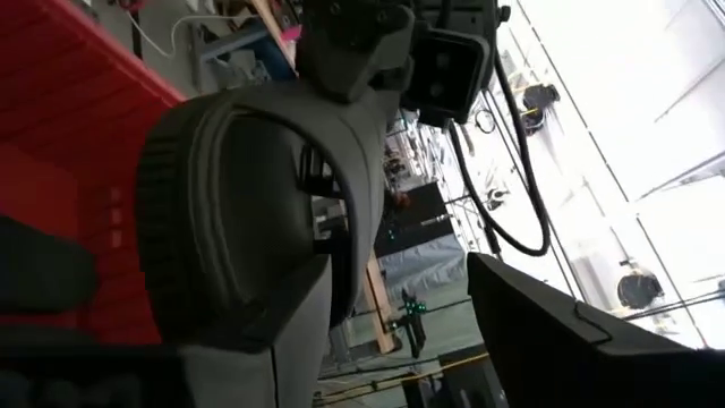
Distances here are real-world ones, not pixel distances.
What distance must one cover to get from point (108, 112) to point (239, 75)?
3224 millimetres

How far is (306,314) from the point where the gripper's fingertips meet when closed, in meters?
0.04

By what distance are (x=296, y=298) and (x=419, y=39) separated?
242 millimetres

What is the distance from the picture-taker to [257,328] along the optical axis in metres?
0.06

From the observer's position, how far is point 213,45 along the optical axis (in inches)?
112.95

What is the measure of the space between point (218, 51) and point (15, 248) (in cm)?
290.8

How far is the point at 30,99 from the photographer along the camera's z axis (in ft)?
1.25

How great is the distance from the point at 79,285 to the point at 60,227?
0.253 ft

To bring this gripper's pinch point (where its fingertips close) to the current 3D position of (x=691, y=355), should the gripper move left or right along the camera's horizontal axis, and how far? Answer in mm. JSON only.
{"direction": "right", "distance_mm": 26}

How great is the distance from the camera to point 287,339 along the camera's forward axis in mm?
63

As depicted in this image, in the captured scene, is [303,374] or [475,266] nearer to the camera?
[303,374]

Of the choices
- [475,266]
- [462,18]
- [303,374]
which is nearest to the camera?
[303,374]

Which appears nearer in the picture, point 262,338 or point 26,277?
point 262,338

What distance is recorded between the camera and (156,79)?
42.8cm

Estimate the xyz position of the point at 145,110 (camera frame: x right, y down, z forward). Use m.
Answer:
(-0.261, -0.114, 0.431)

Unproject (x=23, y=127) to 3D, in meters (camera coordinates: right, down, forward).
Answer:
(-0.380, -0.087, 0.401)

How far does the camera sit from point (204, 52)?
287.6 cm

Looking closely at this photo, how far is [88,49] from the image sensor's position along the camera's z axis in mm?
364

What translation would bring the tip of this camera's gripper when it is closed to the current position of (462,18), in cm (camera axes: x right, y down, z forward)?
(7.1, -17.2, 18.7)

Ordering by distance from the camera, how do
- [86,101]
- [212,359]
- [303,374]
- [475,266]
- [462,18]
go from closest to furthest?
[212,359], [303,374], [475,266], [462,18], [86,101]

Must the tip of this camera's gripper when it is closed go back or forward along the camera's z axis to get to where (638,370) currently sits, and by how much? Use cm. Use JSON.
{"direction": "back", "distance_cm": 6.1}

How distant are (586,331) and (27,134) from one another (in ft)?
1.81

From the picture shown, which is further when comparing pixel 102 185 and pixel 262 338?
pixel 102 185

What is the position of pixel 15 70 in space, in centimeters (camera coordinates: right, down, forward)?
(-34.5, -13.3, 35.7)

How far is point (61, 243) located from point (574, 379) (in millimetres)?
530

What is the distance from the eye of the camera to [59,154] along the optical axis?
1.431ft

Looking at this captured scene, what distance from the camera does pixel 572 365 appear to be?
0.199 ft
